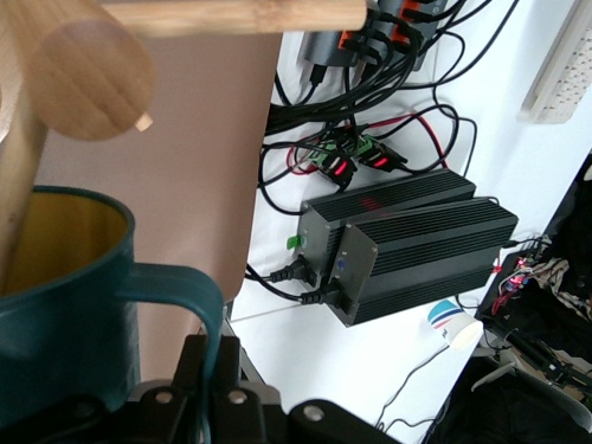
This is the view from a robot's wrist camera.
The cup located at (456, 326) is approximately 2.3 in in width.
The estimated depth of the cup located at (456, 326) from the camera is 31.2 in.
